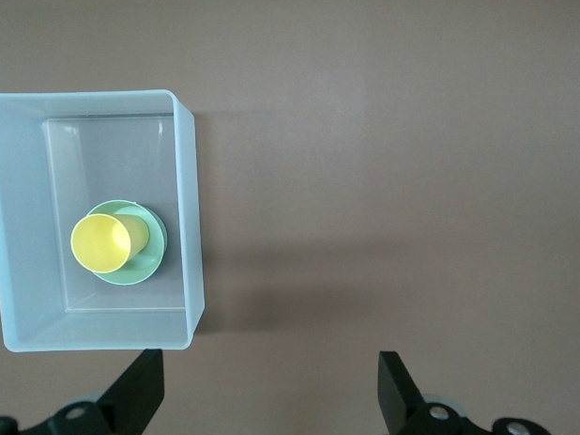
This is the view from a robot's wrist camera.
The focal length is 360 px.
### Does the camera see the point at x=143, y=203 at a greater distance than the point at x=92, y=348?
yes

### Give me the depth of the point at x=311, y=176. (in meters)
0.531

### Checking: how far is the point at x=174, y=83 from my camera right now (meters)?
0.520

### Is distance camera to the point at x=213, y=332 smaller than 0.45 m?
no

### What depth does the camera see the point at x=28, y=12 at (meters)?
0.513

### From the camera, how far is the point at x=375, y=98 (meters)?
0.514

